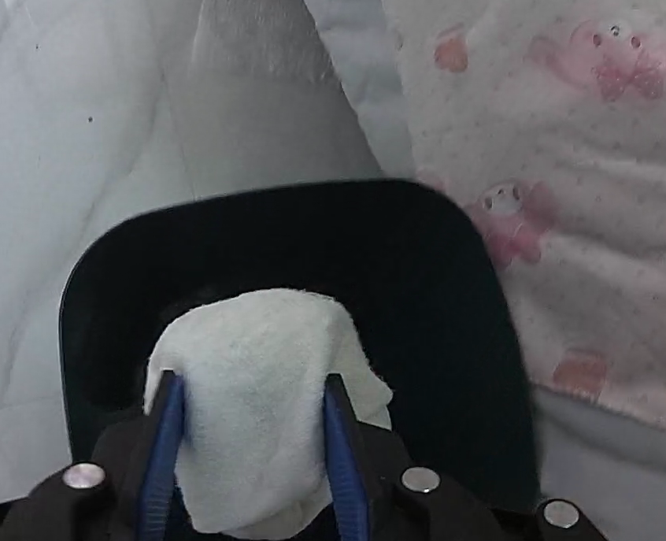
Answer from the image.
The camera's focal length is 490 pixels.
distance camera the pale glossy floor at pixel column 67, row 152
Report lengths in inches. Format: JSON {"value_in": 19.3}
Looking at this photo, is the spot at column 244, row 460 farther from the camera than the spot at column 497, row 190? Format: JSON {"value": false}
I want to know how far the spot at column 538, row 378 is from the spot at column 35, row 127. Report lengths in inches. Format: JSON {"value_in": 22.6}
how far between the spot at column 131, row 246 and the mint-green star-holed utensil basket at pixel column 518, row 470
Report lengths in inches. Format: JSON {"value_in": null}
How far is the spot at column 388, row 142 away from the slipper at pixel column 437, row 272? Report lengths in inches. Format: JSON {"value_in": null}
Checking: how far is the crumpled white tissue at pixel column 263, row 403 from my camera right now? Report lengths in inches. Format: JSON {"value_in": 4.8}
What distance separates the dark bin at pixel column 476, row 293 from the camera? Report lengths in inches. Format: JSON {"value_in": 10.5}
